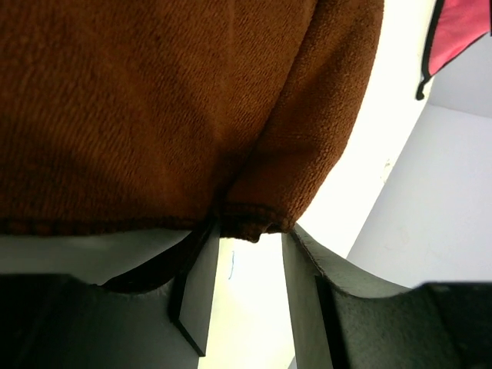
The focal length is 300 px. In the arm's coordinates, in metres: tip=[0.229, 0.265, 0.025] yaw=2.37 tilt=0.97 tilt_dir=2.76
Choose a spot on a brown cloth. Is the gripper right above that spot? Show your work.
Brown cloth: pixel (152, 113)
Where the gripper would land: (249, 225)
Offset right in the picture ≈ -0.037 m
Offset up in the picture ≈ 0.063 m
Picture right, in the arm's axes = (cos(yaw), sin(yaw)) = (cos(2.37), sin(2.37)) = (-0.717, 0.697)
Picture up, in the arm's axes = (-sin(yaw), cos(yaw)) = (-0.697, -0.717)
Move = offset right × picture right + offset up × picture up = -0.037 × (-0.717, 0.697) + 0.063 × (-0.697, -0.717) = (-0.017, -0.071) m
New position = tip + move = (0.229, 0.265) + (-0.017, -0.071) = (0.212, 0.194) m
Length of the move = √((-0.017)² + (-0.071)²) = 0.073 m
Lined up (within 0.02 m)? 0.073 ≥ 0.02, so no
